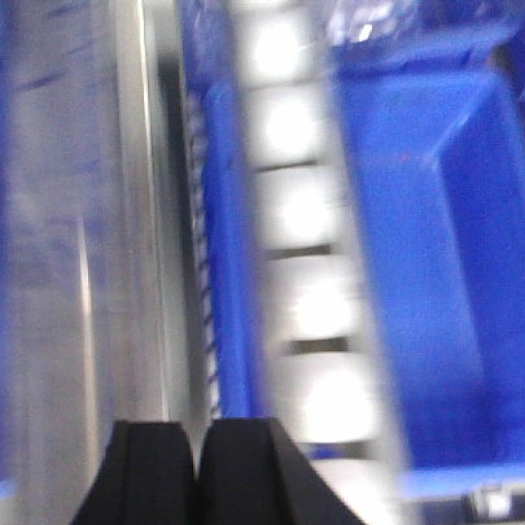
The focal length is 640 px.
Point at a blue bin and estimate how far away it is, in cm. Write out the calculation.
Pixel: (485, 353)
Edge pixels: (433, 72), (507, 478)
Apparent size = sqrt((507 - 433)**2 + (478 - 72)**2) = 413 px
True size ~ 43.6 cm
Distance = focal length * true size / apparent size = 640 * 43.6 / 413 = 67.6 cm
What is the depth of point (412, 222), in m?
0.808
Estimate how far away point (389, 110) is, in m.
0.753
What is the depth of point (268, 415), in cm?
23.0
